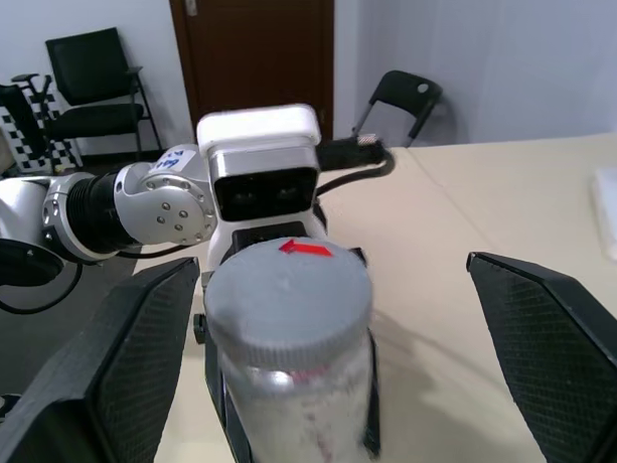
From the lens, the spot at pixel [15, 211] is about 0.260 m away.
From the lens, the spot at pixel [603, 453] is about 0.062 m away.
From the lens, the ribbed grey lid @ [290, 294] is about 0.099 m away.
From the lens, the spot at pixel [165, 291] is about 0.080 m away.
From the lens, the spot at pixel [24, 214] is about 0.263 m away.
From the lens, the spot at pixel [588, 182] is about 0.567 m away.
